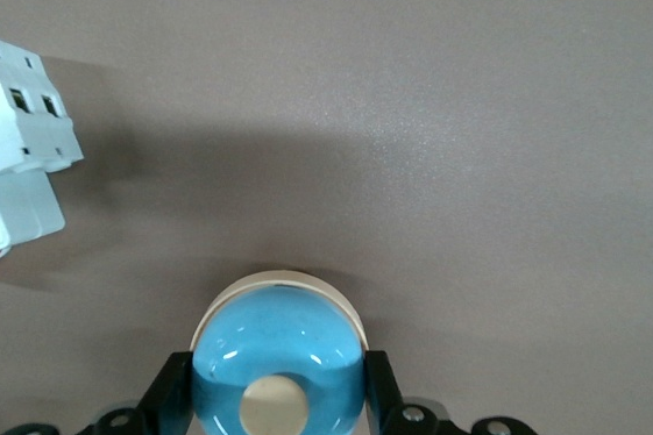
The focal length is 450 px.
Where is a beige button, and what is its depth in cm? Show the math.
Pixel: (275, 408)
Edges: (240, 411), (307, 411)
Span in pixels = 307 - 240 = 67 px
True span ≈ 1.9 cm
Depth = focal length · true span / span in pixels = 450 · 1.9 / 67 = 12.8 cm
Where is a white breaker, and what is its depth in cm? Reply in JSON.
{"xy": [4, 133], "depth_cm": 13.8}
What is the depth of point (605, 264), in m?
0.18
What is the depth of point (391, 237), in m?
0.18
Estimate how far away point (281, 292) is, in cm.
14.7
